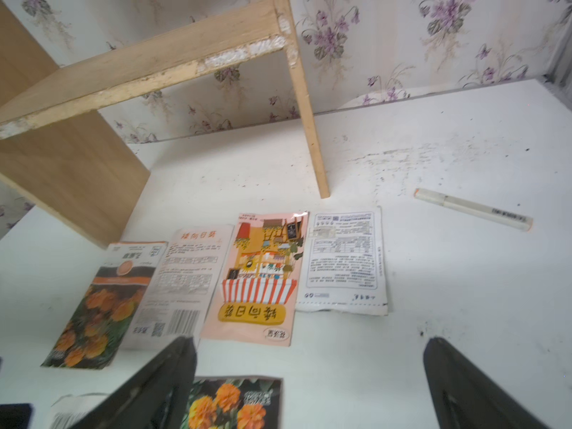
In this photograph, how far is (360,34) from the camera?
1.502ft

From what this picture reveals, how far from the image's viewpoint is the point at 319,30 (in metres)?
0.465

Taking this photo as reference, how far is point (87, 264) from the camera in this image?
44.0cm

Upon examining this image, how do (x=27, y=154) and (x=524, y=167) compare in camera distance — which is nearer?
(x=524, y=167)

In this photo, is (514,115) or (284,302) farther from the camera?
(514,115)

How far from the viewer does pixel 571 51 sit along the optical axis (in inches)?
15.80

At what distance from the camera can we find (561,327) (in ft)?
0.653

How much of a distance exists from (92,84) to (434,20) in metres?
0.545

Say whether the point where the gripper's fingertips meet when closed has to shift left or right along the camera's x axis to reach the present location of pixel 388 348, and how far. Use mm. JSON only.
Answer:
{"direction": "right", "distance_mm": 94}

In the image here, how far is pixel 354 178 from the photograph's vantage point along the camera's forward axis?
1.257 ft

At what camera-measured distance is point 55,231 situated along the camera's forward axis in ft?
1.745

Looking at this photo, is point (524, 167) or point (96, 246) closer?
point (524, 167)

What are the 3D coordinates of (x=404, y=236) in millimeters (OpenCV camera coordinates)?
(154, 26, 300)

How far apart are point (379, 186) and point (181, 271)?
0.320 m

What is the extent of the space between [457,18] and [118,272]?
71.7cm

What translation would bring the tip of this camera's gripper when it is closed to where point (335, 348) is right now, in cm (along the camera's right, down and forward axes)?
(4.4, 7.9, 15.2)

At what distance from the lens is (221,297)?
0.324 metres

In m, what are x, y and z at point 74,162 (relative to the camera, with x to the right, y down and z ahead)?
(-0.330, -0.076, 0.407)

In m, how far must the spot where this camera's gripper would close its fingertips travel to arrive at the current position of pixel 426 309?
0.207

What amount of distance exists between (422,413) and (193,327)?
257mm

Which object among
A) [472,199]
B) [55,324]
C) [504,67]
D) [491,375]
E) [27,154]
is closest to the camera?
[491,375]

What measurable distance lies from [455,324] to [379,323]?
0.072 meters

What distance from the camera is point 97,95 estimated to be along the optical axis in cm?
24.9

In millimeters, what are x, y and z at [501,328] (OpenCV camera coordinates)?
(205, 101, 213)

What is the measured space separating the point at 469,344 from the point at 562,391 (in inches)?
2.58

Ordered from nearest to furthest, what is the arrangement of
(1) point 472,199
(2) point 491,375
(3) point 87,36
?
(2) point 491,375, (1) point 472,199, (3) point 87,36

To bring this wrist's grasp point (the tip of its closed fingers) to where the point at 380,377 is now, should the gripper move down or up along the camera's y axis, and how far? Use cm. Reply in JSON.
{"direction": "down", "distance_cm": 9.3}
